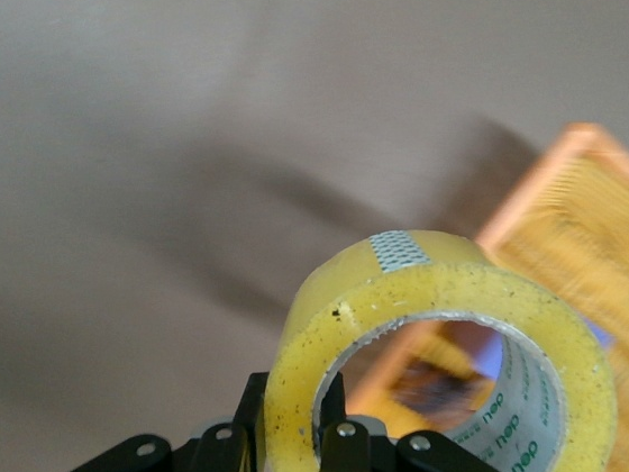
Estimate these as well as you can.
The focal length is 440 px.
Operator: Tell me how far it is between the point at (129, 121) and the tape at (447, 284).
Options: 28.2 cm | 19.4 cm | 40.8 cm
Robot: 28.2 cm
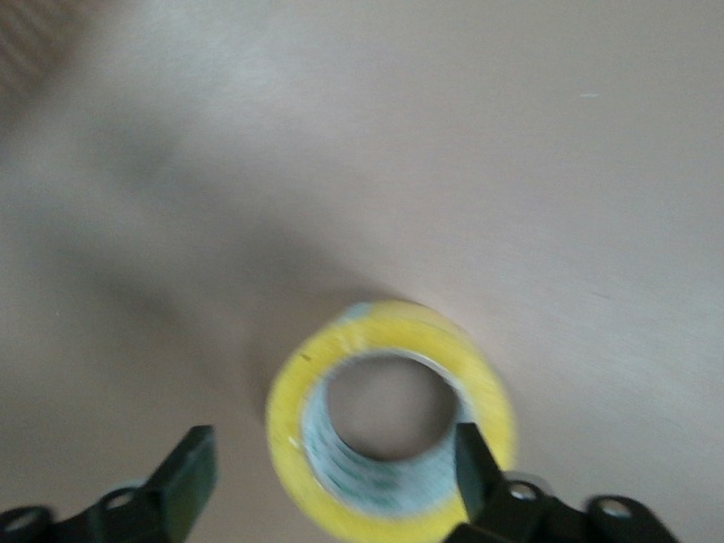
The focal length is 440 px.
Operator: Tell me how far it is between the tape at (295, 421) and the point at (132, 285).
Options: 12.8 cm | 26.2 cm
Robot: 12.8 cm
